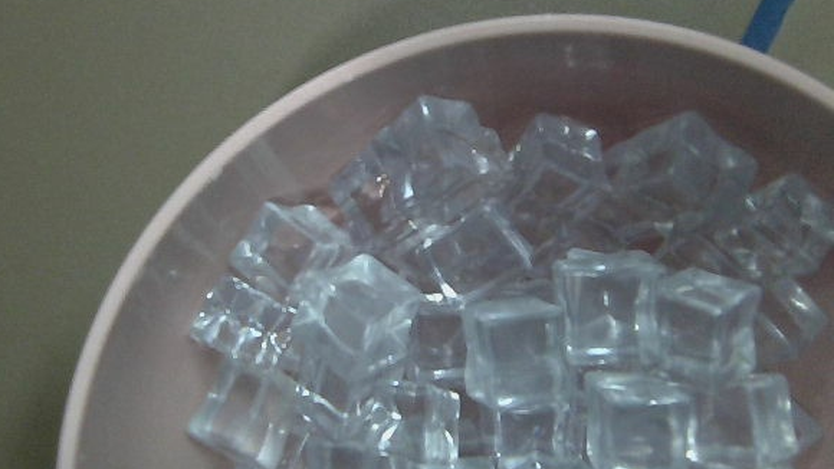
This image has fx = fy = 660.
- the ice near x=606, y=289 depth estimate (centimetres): 16.5
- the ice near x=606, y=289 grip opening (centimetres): 2.2
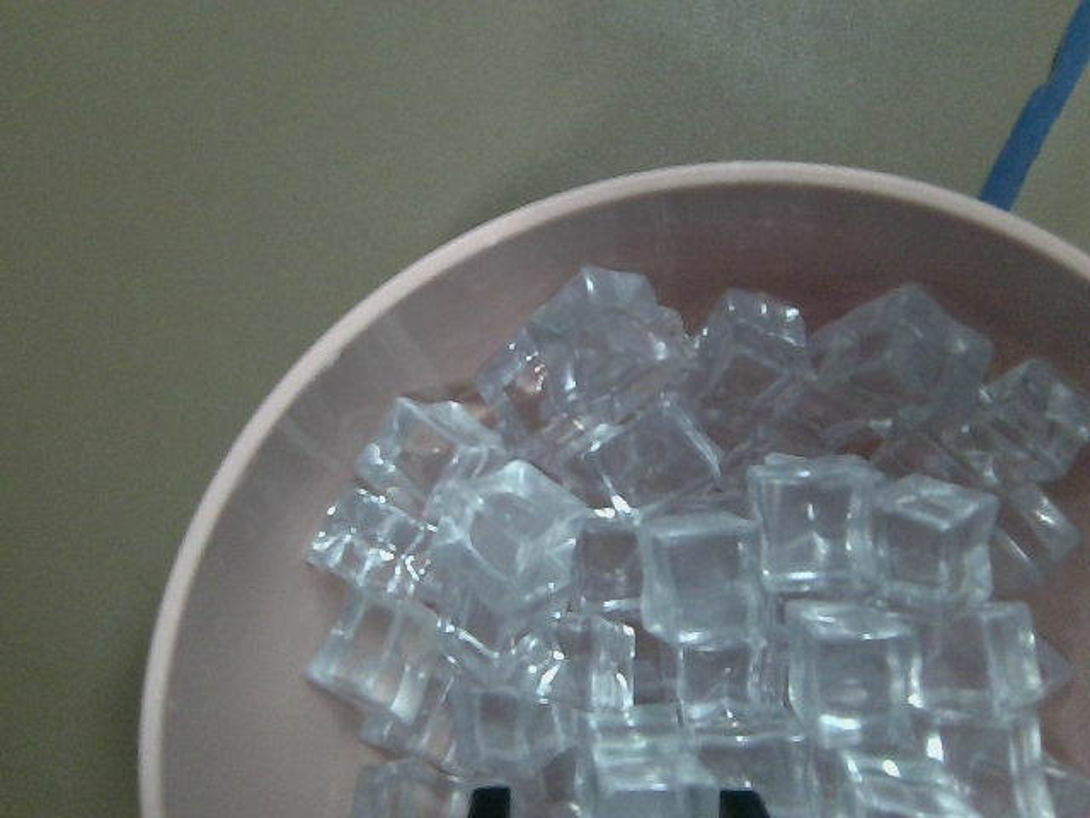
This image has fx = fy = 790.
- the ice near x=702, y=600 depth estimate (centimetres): 16.3
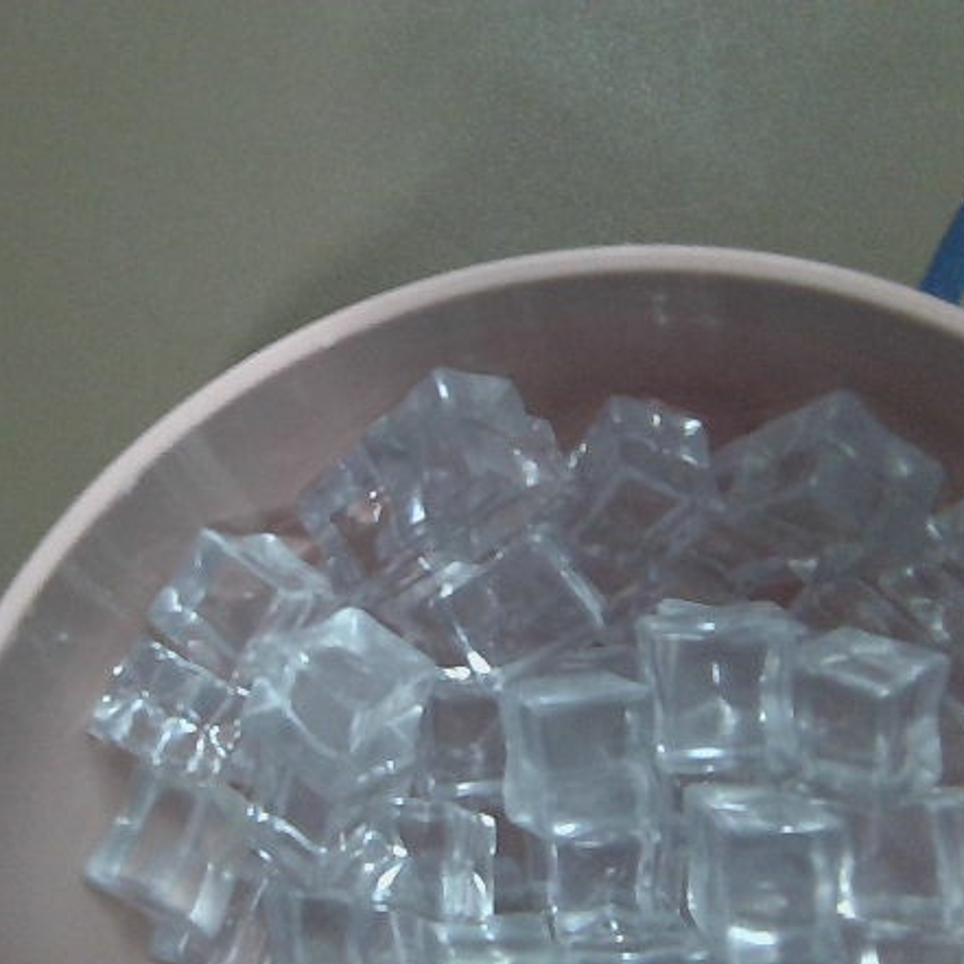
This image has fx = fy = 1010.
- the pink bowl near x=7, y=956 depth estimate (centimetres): 15.9
